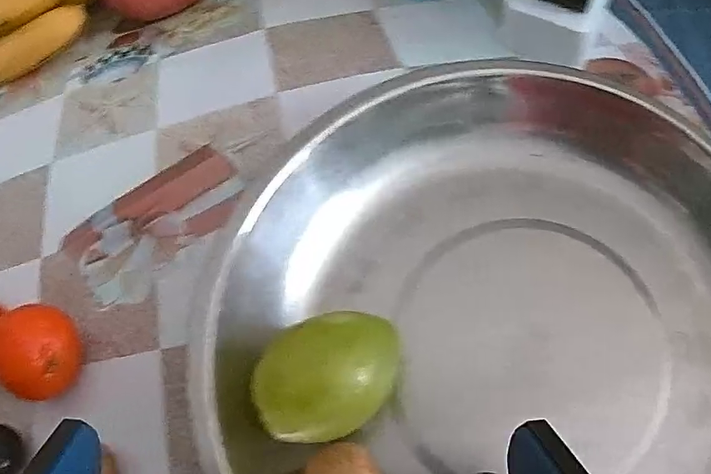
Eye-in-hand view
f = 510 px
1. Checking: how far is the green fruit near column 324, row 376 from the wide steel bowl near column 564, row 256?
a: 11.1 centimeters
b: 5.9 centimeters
a
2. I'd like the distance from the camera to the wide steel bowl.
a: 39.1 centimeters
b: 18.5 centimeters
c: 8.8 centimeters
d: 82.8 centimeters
b
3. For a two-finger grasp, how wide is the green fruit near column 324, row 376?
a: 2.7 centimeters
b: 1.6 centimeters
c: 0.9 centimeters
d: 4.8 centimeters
d
